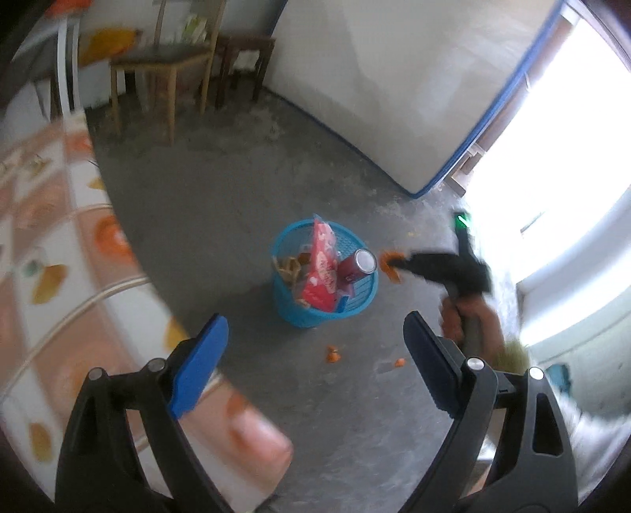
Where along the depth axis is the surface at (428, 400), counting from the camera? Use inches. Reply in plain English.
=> Along the camera's viewing axis, the surface at (428, 400) is 25 in out.
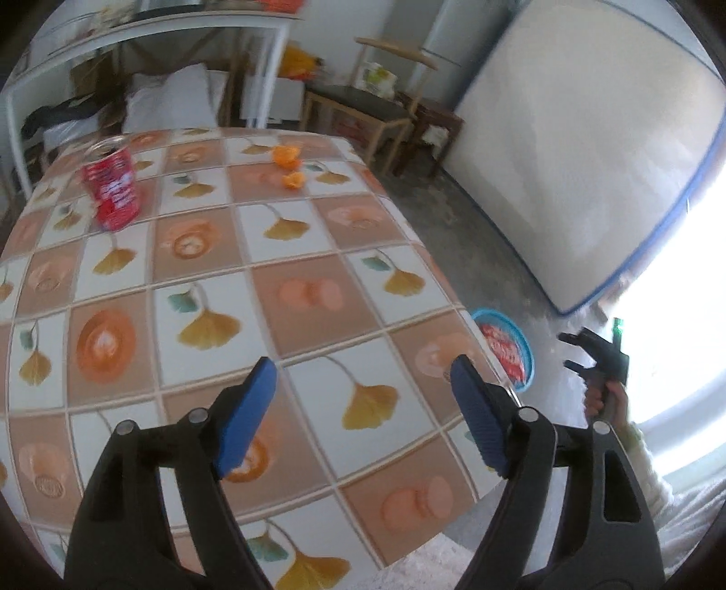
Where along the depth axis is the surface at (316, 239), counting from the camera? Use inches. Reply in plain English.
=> Along the camera's viewing axis, the surface at (316, 239) is 12 in out.
